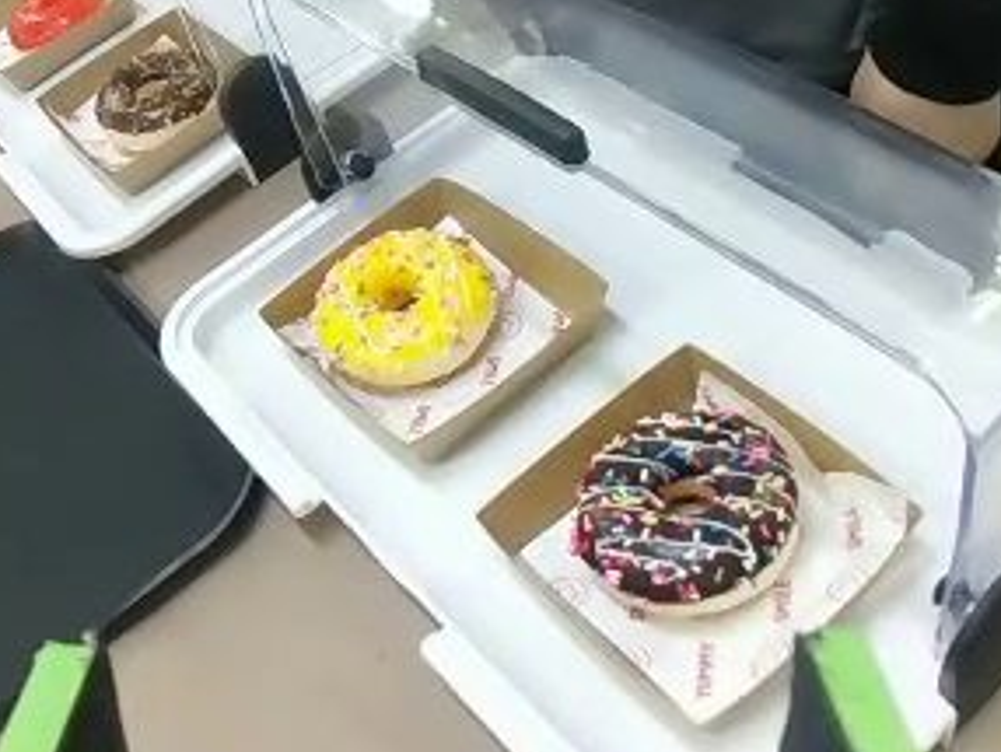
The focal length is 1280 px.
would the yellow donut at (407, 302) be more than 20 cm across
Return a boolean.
False
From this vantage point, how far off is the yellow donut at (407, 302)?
24.2 in
